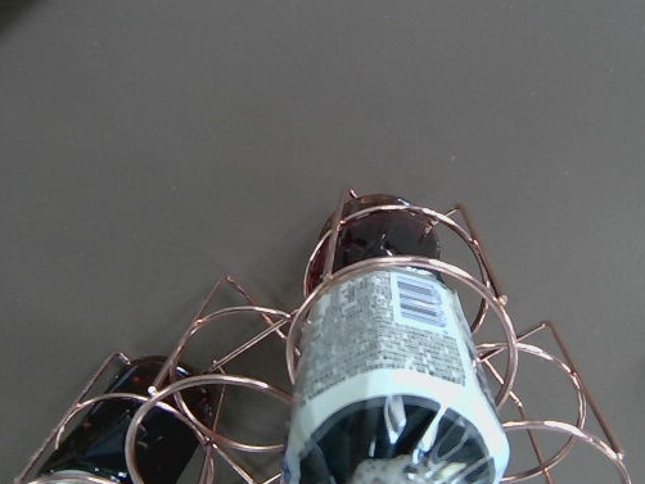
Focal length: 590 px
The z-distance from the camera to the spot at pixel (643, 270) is 35 centimeters.
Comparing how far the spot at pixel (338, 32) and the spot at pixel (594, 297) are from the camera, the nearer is the spot at pixel (338, 32).
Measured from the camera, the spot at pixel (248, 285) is 36 centimeters away.
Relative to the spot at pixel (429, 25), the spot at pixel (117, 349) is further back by 8 centimeters.
